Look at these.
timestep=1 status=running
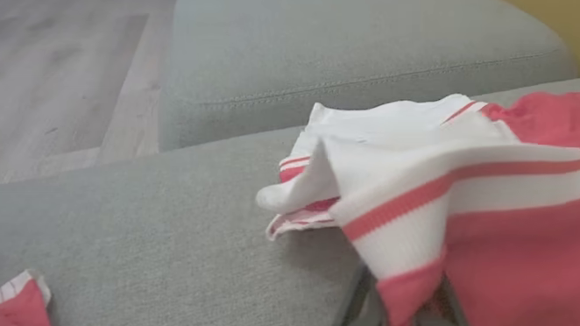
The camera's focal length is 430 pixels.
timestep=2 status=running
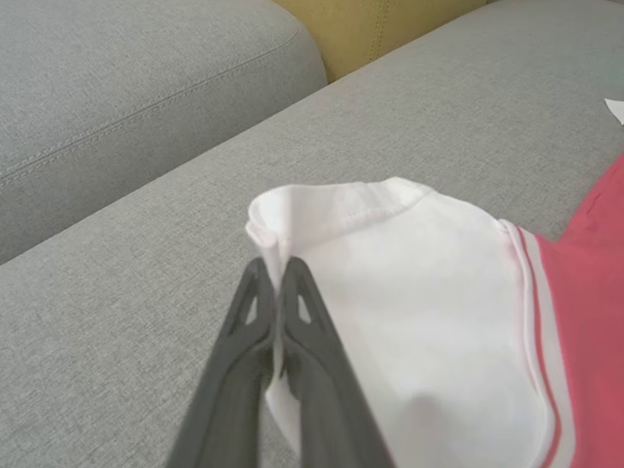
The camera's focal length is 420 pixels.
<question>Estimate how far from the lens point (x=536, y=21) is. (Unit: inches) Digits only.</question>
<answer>17.9</answer>
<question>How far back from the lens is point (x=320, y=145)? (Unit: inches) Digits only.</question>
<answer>11.5</answer>
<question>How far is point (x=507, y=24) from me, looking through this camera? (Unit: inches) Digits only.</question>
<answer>17.8</answer>
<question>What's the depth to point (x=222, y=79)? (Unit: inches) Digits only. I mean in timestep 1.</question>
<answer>20.9</answer>
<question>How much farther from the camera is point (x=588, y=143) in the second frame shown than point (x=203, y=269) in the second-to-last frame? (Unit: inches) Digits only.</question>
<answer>2.8</answer>
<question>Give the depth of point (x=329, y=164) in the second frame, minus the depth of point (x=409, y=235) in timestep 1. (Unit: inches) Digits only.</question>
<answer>7.5</answer>
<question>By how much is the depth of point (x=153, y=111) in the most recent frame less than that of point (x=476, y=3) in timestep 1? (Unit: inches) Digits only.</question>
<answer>10.3</answer>
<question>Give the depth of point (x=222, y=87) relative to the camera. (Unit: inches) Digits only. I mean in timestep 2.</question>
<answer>16.8</answer>
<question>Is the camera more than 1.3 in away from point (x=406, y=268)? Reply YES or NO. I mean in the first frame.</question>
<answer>YES</answer>
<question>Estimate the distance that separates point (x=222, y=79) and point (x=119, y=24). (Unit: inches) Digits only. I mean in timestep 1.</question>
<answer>70.7</answer>
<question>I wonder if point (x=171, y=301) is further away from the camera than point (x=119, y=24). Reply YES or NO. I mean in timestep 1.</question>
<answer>NO</answer>
